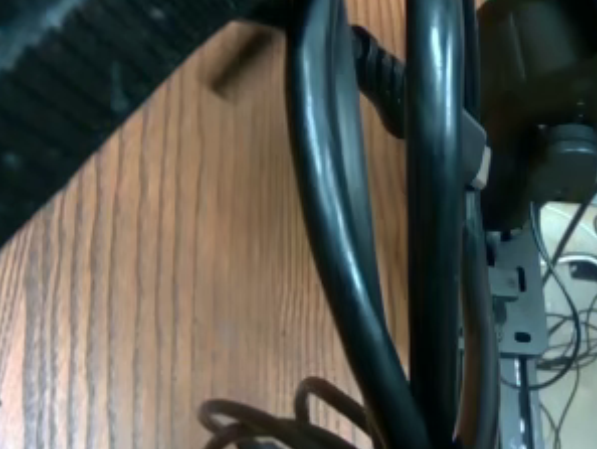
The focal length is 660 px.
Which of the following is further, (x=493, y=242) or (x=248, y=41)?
(x=248, y=41)

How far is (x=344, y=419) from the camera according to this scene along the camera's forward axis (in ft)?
1.10

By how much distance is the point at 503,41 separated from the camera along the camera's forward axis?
0.887 ft

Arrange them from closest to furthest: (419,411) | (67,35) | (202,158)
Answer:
1. (67,35)
2. (419,411)
3. (202,158)

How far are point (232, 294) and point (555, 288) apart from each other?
114.9 centimetres

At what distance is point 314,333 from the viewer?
1.158ft

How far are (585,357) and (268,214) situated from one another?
112.4 centimetres

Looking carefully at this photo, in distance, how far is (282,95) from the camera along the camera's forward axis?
427 mm

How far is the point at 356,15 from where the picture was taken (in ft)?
1.50

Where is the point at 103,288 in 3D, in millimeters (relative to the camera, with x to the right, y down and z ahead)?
(-92, 32, 343)

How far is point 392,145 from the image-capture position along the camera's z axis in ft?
1.35

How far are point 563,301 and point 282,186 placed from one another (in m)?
1.12

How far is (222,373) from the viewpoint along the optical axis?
1.101ft

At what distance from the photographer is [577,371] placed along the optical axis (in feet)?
4.14

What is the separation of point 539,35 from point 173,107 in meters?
0.21

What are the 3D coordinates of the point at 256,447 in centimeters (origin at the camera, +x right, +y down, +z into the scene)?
(-1.9, 10.6, 31.4)

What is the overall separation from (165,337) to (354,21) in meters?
0.25

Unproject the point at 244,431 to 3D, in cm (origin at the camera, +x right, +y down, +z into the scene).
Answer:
(-2.5, 9.9, 31.8)

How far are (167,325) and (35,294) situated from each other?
61mm

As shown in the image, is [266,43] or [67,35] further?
[266,43]

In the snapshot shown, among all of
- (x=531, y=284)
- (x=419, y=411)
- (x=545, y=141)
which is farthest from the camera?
(x=531, y=284)

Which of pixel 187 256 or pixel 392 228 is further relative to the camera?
pixel 392 228

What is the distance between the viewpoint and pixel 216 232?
0.37 m
